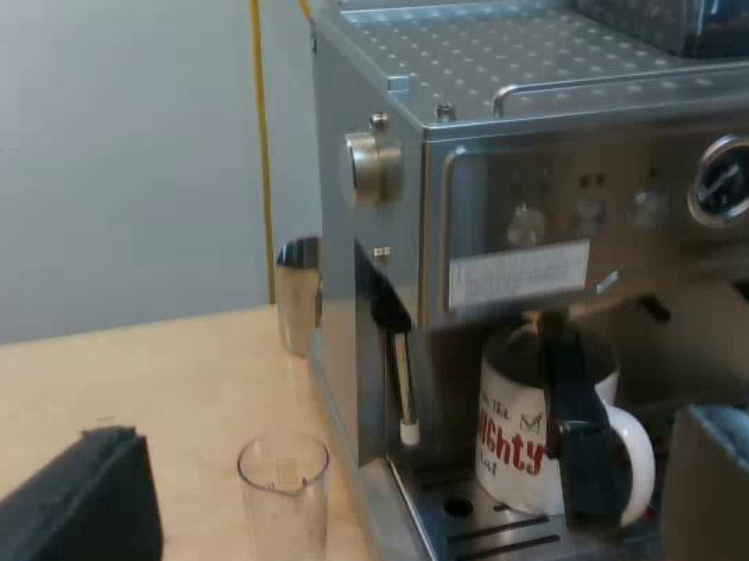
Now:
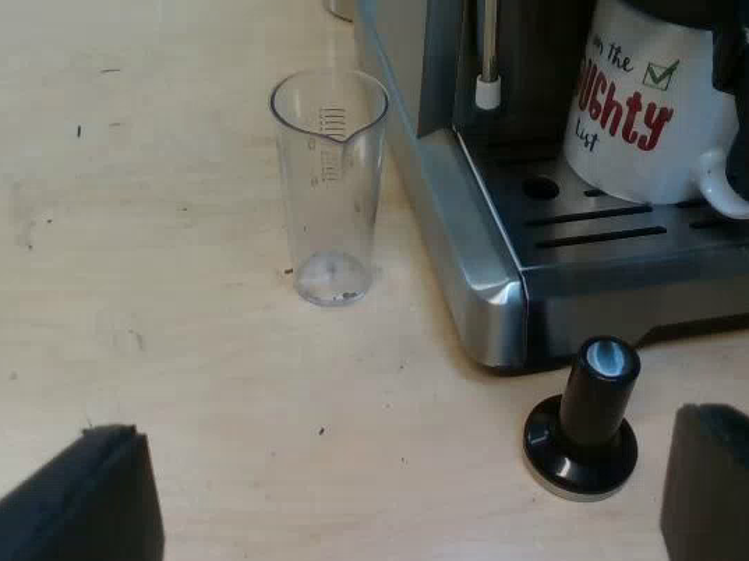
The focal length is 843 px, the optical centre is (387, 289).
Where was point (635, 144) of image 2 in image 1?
[524, 470]
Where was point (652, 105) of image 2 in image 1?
[530, 442]
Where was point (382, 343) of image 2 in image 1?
out of view
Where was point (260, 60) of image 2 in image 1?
[230, 397]
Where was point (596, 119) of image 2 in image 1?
[493, 451]
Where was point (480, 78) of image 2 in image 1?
[402, 422]
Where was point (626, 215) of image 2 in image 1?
[528, 526]
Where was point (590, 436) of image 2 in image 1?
out of view
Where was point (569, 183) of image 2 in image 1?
[481, 500]
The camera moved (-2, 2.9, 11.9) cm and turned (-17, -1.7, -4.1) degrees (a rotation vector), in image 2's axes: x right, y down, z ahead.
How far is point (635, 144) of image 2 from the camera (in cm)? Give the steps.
In image 1: (524, 470)
Lens distortion: small
Without the rotation = (524, 470) rotated by (17, 1.7, 4.1) degrees = (543, 228)
Disparity in x = 543 - 635 = -92 px
Pixels from centre = 543 - 387 = 156 px
Depth = (focal length * move right - pixels from centre * move ahead) / disparity = (843 * (-2) - 156 * 11.9) / (-92) = (-1686 - 1856.4) / (-92) = -3542.4 / (-92) = 38.5 cm
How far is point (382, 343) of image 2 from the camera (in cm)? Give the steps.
In image 1: out of view, so can't triangulate
Estimated depth ≈ 42.2 cm
